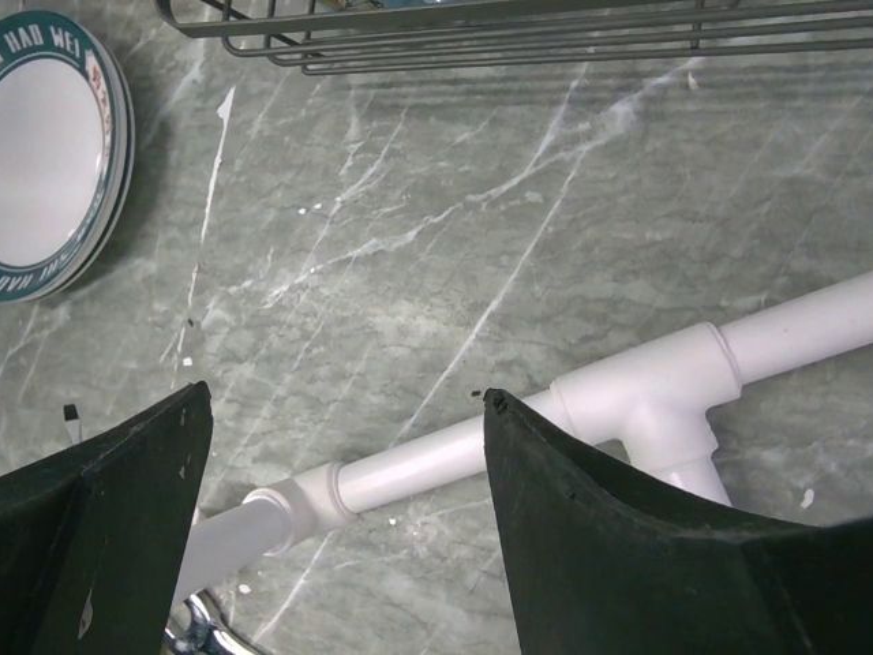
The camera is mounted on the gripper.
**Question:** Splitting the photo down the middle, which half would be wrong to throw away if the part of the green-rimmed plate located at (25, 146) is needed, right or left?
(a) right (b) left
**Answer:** (b)

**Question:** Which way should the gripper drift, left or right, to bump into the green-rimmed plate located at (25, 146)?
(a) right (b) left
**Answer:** (b)

